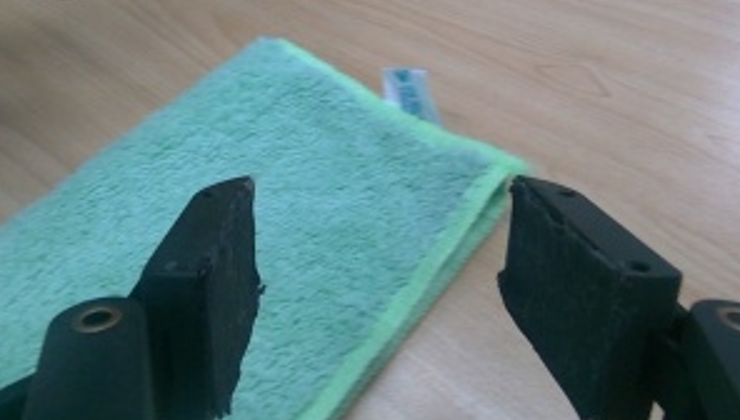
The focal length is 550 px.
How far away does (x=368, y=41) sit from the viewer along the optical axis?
0.249 meters

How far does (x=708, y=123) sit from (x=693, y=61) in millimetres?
38

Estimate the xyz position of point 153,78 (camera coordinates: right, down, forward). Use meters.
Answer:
(-0.098, -0.059, 0.238)

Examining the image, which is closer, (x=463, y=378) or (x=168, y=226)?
(x=463, y=378)

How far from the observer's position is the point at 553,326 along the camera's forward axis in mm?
87

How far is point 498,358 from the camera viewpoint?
0.159 metres

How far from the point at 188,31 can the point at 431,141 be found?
0.473 feet

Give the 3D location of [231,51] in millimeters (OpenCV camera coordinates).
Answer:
(-65, -74, 248)

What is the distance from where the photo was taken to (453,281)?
0.573ft

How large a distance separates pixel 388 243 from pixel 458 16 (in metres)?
0.135

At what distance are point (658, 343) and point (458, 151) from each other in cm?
11.9

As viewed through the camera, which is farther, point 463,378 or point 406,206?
point 406,206

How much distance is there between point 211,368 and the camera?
72 mm

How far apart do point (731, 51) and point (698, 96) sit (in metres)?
0.036

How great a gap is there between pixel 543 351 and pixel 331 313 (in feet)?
0.289

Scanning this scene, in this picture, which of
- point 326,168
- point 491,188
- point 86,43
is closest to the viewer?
point 491,188

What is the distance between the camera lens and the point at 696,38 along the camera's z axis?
243 millimetres

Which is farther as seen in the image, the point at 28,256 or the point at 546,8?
the point at 546,8

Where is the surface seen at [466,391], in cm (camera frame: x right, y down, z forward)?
(2.6, 5.0, 15.4)

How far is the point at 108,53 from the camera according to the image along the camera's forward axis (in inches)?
9.87

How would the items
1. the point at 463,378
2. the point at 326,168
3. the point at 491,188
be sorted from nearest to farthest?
the point at 463,378 < the point at 491,188 < the point at 326,168

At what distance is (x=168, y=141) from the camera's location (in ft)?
0.669

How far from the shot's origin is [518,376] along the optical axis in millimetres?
156
